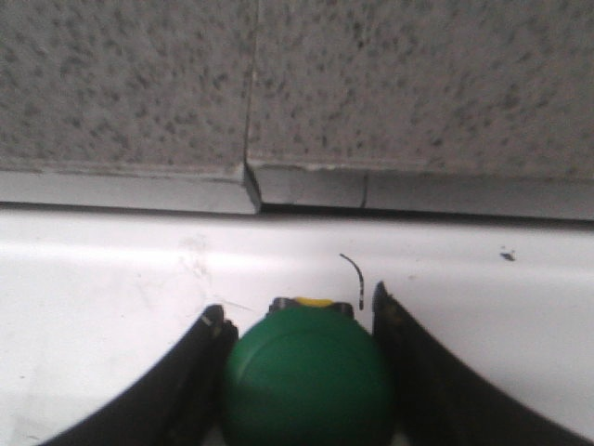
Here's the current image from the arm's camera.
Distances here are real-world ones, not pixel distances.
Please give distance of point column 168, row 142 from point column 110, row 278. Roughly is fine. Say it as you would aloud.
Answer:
Eleven centimetres
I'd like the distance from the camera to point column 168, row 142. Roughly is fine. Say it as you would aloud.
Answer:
Thirteen centimetres
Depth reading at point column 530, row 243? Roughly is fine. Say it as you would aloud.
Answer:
Twenty-one centimetres
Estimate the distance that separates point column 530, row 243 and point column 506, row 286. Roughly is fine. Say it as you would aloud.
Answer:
Two centimetres
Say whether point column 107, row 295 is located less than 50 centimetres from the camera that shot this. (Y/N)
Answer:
Y
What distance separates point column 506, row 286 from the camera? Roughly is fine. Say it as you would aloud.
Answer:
Twenty-one centimetres
